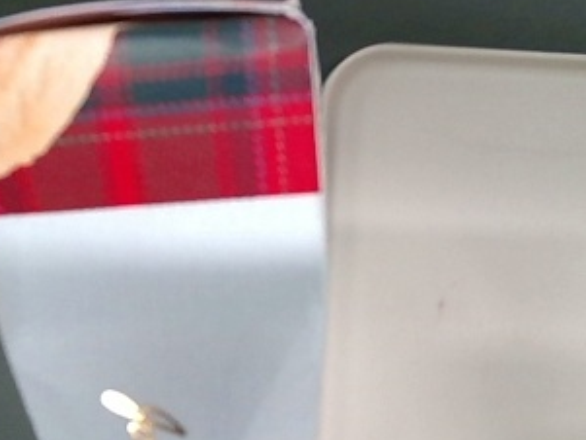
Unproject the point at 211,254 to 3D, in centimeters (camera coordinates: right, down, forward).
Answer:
(-0.9, 0.4, 8.7)

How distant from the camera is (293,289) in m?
0.088

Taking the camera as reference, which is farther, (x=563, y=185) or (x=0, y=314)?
(x=563, y=185)

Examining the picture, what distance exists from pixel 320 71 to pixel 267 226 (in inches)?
12.61

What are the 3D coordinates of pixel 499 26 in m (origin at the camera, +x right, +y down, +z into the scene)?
(0.106, -0.099, 0.399)

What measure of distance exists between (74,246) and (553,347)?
35.0 centimetres

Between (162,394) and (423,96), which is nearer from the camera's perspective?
(162,394)

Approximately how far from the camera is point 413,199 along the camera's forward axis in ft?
1.291

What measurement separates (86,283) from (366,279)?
311 millimetres

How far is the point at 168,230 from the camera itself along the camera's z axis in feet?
0.285

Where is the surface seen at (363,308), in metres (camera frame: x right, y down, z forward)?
(0.036, 0.046, 0.390)

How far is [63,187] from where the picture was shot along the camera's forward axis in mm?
87

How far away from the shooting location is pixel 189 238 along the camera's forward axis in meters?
0.087

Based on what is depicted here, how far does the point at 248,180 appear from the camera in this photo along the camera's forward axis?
0.285 ft

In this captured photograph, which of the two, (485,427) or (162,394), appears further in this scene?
(485,427)

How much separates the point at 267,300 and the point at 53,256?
0.083 feet

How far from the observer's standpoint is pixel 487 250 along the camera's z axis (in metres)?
0.393

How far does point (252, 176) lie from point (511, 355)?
1.098ft

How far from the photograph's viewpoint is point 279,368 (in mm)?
89

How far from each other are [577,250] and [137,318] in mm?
348

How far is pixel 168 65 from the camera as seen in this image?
8.6 centimetres
